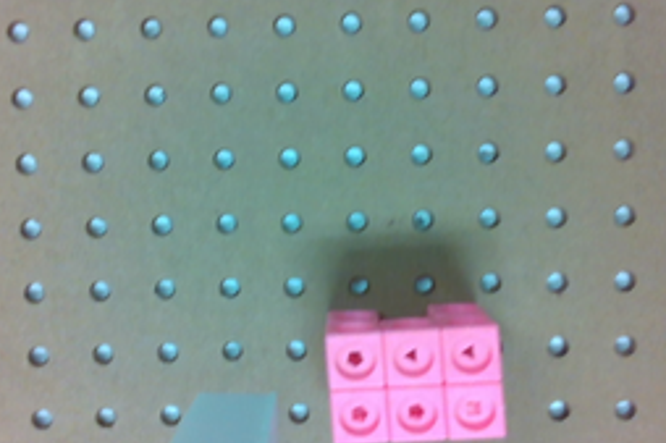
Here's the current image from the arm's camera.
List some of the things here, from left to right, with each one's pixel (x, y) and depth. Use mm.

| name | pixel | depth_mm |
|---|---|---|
| pink toy block | [352, 339] | 274 |
| pink toy block | [412, 344] | 275 |
| pink toy block | [418, 415] | 278 |
| pink toy block | [470, 336] | 273 |
| pink toy block | [478, 410] | 276 |

